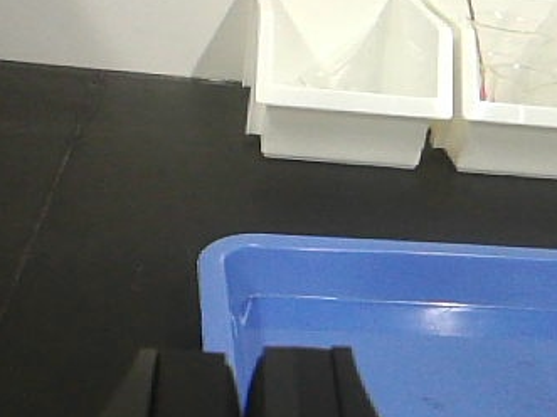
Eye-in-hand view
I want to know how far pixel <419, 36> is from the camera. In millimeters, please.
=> 702
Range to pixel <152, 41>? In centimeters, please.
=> 83.9
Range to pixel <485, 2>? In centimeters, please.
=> 85.0
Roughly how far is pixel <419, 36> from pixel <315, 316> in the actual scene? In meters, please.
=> 0.324
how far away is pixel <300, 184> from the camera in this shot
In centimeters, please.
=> 64.3
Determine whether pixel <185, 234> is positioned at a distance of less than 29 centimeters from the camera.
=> no
